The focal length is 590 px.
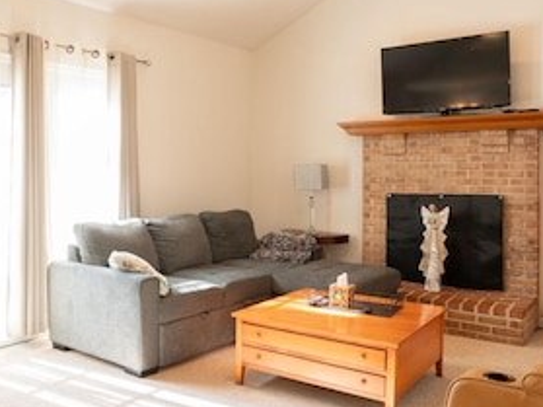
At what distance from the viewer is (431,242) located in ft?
18.5

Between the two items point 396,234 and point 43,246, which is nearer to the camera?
point 43,246

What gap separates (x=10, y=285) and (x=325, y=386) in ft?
7.74

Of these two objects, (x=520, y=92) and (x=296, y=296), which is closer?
(x=296, y=296)

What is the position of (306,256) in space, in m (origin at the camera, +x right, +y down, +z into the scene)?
(0.29, 0.47, 5.63)

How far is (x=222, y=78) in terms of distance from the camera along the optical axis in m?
6.41

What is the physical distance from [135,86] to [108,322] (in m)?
2.27

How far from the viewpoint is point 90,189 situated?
4854mm

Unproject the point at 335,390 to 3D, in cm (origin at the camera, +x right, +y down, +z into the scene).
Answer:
(34, 108, 363)

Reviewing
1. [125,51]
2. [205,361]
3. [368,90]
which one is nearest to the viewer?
[205,361]

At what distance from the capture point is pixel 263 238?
19.6 ft

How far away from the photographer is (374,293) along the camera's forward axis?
200 inches

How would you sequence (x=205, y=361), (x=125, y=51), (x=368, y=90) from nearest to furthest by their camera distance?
(x=205, y=361)
(x=125, y=51)
(x=368, y=90)

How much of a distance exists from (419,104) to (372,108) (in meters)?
0.56

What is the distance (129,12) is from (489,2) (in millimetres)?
3158

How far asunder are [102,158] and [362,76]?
278cm

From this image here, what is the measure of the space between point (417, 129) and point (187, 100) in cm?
218

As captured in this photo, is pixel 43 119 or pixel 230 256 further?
pixel 230 256

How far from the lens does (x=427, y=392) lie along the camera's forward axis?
12.5 feet

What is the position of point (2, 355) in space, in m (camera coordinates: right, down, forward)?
(-1.91, 1.08, 4.02)

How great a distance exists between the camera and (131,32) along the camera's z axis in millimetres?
5243

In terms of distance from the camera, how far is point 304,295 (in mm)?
4347

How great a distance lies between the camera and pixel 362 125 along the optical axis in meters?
5.88
